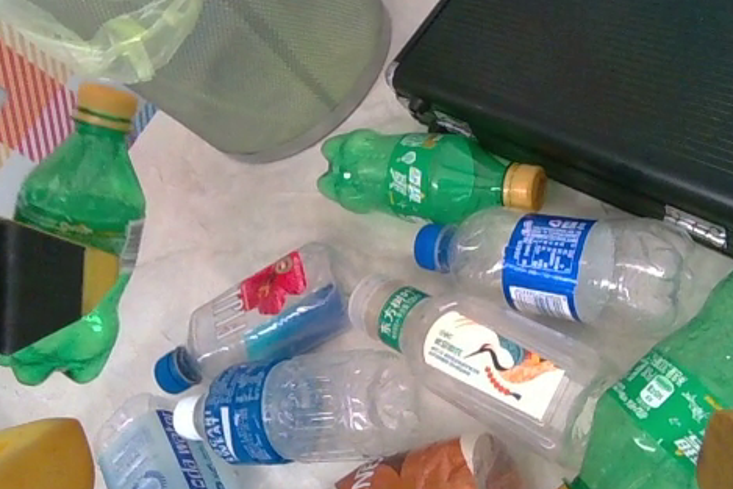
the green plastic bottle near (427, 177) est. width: 0.054 meters
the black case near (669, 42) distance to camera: 0.338 meters
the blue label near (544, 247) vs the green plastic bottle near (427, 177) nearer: The blue label
